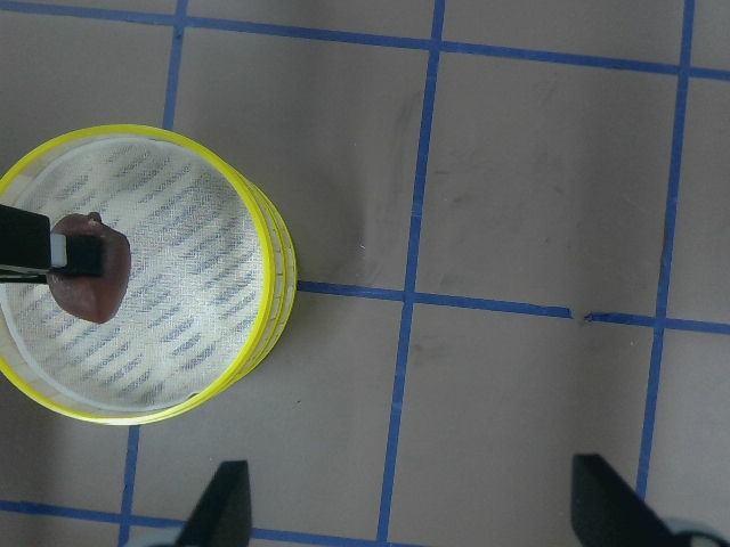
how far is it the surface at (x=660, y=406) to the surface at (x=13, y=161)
About 0.653 m.
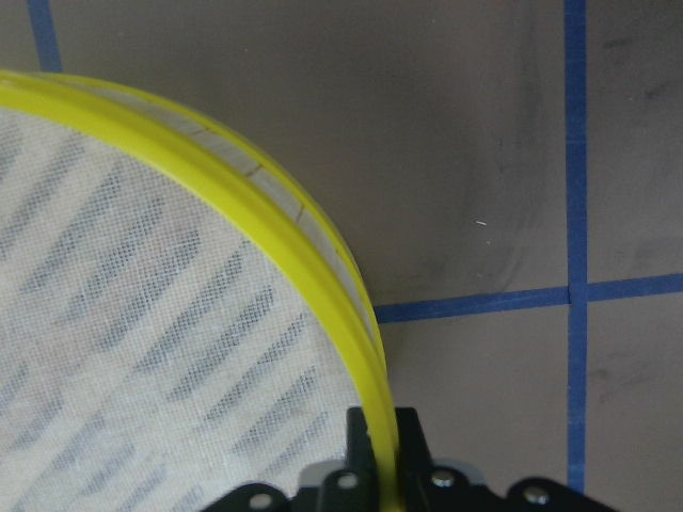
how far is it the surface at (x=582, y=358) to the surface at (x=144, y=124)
About 0.241 m.
